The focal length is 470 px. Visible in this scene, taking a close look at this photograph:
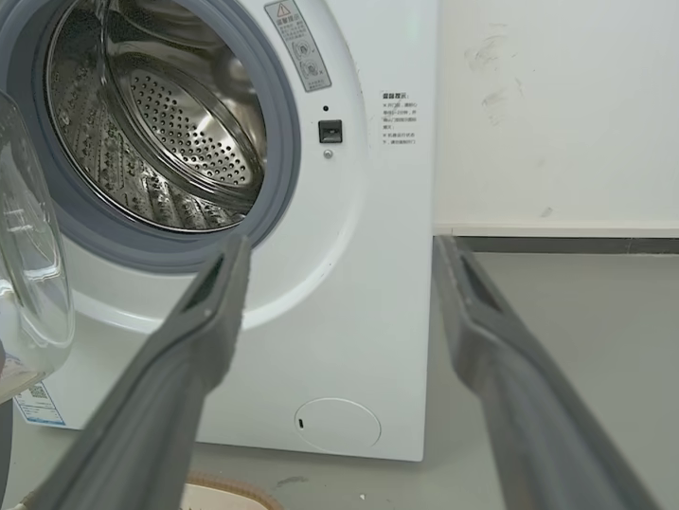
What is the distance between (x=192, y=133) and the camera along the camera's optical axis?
84.7 cm

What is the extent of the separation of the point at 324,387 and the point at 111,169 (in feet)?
1.638

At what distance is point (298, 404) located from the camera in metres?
0.620

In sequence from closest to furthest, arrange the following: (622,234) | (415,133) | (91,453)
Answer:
(91,453), (415,133), (622,234)

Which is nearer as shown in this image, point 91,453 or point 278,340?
point 91,453

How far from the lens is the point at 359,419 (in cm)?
62.0

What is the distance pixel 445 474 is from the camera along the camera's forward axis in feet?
2.193

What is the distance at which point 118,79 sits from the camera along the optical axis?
31.74 inches

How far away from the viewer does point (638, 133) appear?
0.941 metres

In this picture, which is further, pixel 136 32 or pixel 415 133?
pixel 136 32

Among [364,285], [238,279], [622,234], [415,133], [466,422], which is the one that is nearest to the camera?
[238,279]

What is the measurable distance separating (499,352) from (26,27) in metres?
0.543

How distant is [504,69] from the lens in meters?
0.909

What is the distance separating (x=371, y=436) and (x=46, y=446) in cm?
50.8

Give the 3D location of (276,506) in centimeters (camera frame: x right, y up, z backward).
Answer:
(-6.4, -25.0, -48.2)

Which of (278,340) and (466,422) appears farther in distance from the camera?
(466,422)

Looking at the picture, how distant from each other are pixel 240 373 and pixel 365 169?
0.318 metres

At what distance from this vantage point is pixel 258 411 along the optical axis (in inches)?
25.19

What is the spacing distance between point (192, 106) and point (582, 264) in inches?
35.33

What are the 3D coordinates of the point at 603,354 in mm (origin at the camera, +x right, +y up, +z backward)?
(463, -173, -839)

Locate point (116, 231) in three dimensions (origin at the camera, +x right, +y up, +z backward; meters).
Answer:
(-0.275, 0.029, -0.568)

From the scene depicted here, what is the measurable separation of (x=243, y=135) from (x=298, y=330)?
422 millimetres

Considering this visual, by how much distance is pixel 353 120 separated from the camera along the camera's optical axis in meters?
0.426
